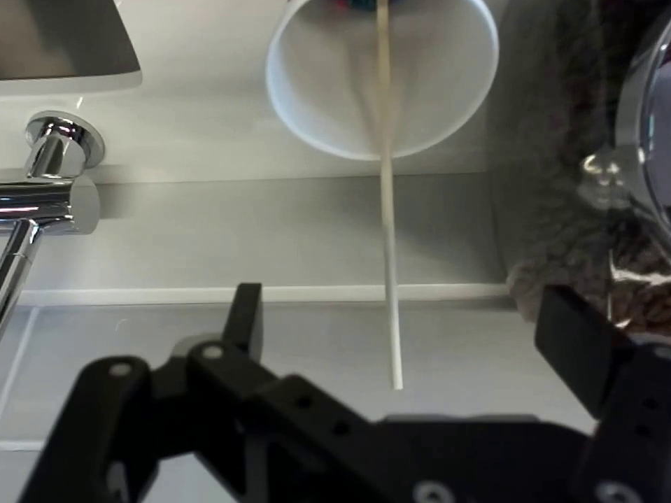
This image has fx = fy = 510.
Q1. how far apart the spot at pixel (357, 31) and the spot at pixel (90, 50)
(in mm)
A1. 182

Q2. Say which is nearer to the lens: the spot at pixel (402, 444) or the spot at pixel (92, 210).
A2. spot at pixel (402, 444)

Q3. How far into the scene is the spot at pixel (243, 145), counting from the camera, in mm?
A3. 379

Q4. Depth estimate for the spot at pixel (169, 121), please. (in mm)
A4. 358

